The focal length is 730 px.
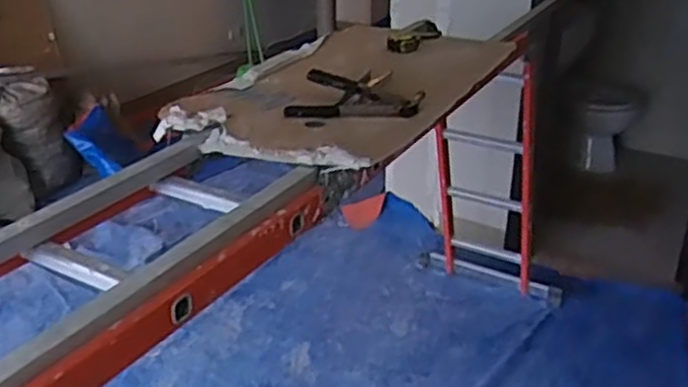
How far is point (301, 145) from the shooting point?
1.293 m

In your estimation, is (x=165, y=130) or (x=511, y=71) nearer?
(x=165, y=130)

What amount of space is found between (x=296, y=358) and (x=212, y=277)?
5.503 ft

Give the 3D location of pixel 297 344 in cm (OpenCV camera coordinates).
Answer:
(-17.4, 55.3, 268.7)

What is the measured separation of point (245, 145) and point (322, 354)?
1.476m

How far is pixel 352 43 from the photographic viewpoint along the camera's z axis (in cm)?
182.9

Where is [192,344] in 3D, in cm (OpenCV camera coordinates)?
(-56.8, 56.2, 271.3)

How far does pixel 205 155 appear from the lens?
134.4 cm

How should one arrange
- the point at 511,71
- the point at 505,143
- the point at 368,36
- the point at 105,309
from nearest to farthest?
the point at 105,309 < the point at 368,36 < the point at 511,71 < the point at 505,143

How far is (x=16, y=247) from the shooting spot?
1.047 m

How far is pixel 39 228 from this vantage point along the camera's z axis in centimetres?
106.6

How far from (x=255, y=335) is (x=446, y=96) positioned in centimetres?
151.8

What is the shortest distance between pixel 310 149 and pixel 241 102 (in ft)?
0.921

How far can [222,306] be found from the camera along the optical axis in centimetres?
285.5

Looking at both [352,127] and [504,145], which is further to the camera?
[504,145]

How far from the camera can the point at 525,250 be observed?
2.781 metres

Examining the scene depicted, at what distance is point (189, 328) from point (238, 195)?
1.726 m

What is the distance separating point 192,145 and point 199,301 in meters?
0.438

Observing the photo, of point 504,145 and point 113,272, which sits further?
point 504,145

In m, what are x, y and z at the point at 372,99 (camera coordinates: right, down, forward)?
(0.057, -0.193, 1.477)

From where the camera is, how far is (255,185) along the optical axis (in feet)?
3.977

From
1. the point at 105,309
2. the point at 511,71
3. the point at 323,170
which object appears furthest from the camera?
the point at 511,71

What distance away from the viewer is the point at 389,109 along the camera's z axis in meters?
1.414
